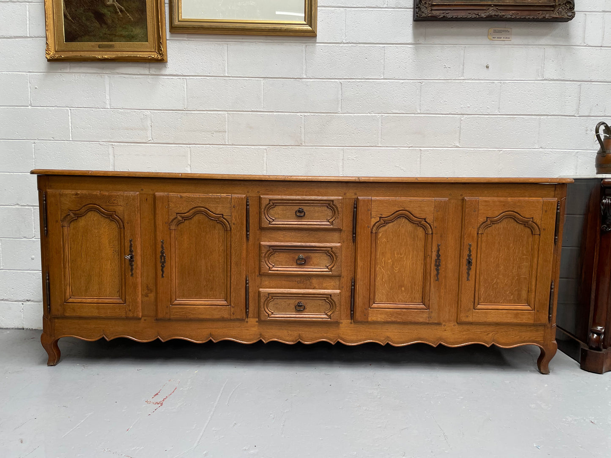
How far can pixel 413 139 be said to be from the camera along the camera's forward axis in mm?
2426

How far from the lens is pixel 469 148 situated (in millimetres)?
2422

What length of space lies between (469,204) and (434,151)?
0.69m

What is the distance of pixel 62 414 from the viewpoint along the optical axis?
1552 millimetres

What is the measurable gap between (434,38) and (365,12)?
17.3 inches

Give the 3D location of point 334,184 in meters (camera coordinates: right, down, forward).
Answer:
(0.14, -0.21, 1.85)

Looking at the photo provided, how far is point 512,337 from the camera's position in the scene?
6.27ft

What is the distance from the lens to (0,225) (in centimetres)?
248

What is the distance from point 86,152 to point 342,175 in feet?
5.17

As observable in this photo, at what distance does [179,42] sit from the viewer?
93.7 inches

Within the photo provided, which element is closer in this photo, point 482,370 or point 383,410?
point 383,410

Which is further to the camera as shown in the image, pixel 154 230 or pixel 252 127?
pixel 252 127

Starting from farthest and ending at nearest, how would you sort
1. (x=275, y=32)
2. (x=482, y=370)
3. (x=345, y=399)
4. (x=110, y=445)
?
(x=275, y=32) → (x=482, y=370) → (x=345, y=399) → (x=110, y=445)

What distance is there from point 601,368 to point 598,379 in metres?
0.08

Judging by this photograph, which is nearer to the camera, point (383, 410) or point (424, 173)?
point (383, 410)

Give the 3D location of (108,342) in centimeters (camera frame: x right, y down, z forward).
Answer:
(-111, 64, 226)

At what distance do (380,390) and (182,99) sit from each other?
1.95 m

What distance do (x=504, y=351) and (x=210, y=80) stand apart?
2.31 meters

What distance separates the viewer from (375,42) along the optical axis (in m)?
2.37

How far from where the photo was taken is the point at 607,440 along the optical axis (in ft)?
4.74

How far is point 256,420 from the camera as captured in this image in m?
1.53

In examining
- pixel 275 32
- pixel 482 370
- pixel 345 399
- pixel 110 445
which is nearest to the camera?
pixel 110 445

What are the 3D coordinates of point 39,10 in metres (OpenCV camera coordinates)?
(-1.58, -1.30, 2.37)
